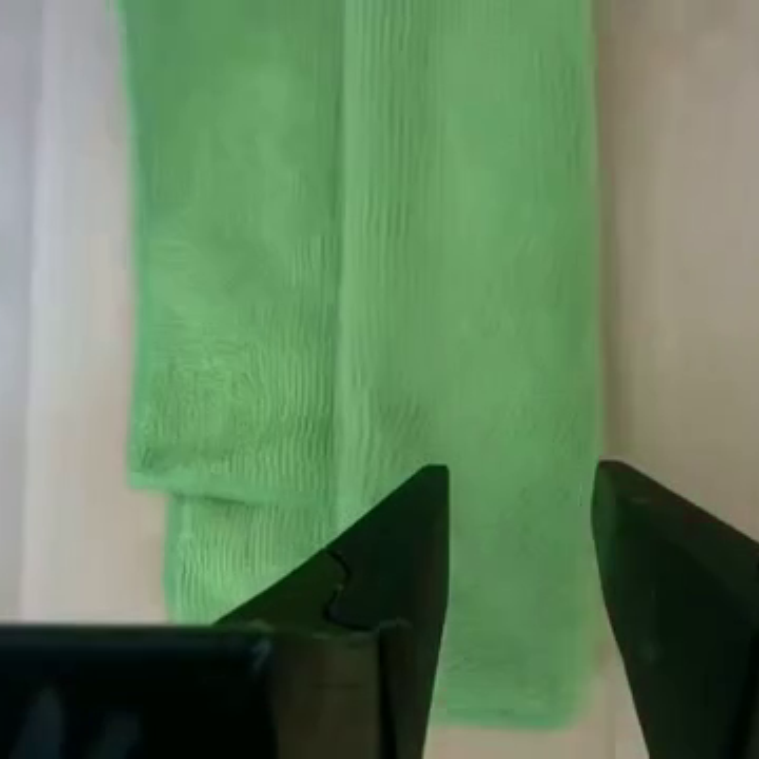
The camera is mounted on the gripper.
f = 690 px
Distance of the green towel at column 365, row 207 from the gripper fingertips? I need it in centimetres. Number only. 9.5
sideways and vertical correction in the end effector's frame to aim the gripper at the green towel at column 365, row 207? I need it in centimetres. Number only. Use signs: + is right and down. -3.2, -3.9
